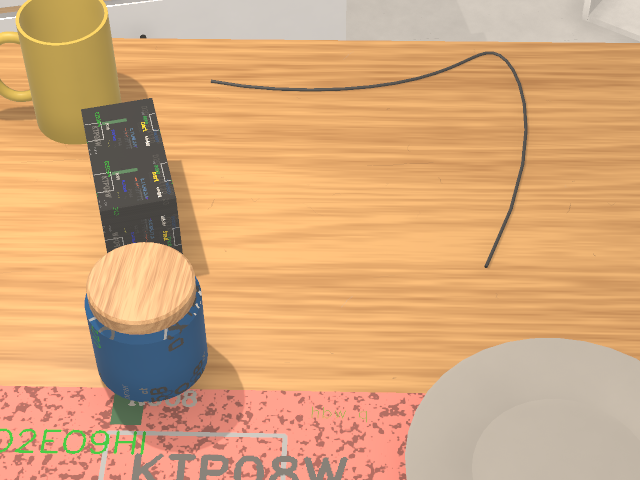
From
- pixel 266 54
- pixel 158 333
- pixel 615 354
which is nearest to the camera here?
pixel 158 333

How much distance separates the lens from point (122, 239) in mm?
1075

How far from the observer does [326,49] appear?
129.3 cm

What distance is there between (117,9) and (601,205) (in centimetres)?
77.2

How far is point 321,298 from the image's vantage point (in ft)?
3.553

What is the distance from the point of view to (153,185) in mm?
1064

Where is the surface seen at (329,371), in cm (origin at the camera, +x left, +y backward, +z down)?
(-0.7, -103.4, 10.2)

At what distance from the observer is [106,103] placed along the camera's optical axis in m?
1.189

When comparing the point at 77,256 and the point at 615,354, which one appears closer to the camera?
the point at 615,354

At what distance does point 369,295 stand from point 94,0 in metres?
0.357

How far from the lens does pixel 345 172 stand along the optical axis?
118.0cm

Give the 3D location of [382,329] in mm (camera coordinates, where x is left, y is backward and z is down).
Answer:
(-50, -1061, 71)

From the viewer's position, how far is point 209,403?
1.012 metres

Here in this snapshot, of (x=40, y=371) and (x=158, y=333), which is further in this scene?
(x=40, y=371)

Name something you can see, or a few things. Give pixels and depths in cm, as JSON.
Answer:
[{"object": "box", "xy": [131, 175], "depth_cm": 107.2}]

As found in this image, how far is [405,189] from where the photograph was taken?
116.6 cm

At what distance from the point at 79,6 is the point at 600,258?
0.503m

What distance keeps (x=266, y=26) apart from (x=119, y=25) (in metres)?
0.191
